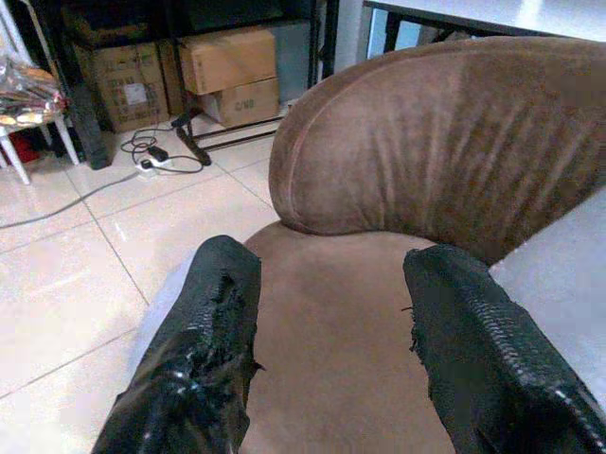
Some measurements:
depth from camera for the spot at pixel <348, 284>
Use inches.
24.7
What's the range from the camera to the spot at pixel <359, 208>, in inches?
29.0
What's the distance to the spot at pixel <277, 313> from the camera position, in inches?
22.9
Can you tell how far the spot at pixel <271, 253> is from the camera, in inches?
27.6
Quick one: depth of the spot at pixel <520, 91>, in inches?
24.4
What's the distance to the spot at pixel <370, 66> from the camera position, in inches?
27.6
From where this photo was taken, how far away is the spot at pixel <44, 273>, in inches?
45.8
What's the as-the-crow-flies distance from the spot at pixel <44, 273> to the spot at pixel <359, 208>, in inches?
39.9
